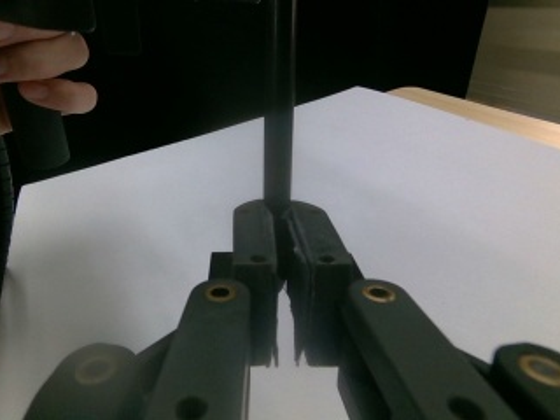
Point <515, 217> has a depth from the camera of 30 cm.
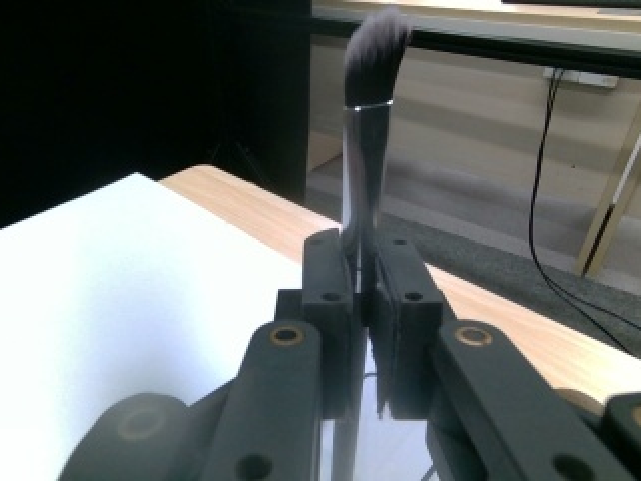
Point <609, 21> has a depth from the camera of 98 cm.
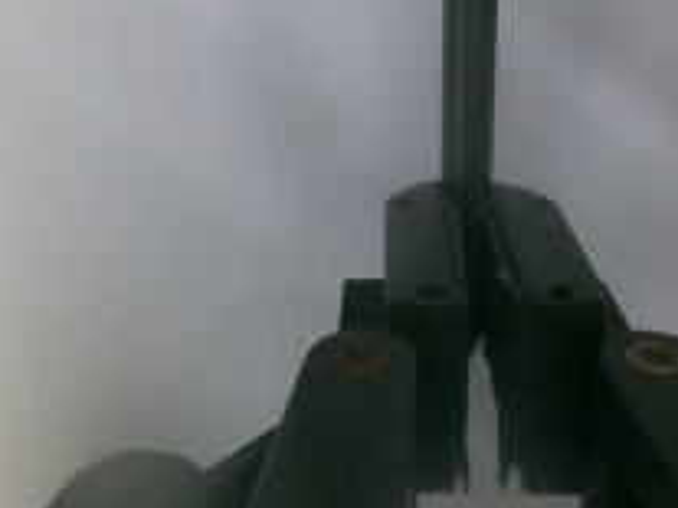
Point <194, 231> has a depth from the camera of 13 cm.
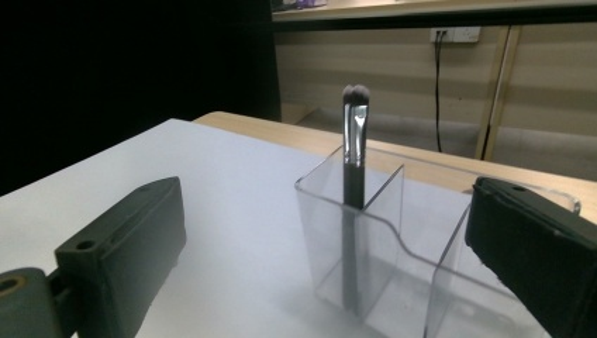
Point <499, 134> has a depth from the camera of 148 cm.
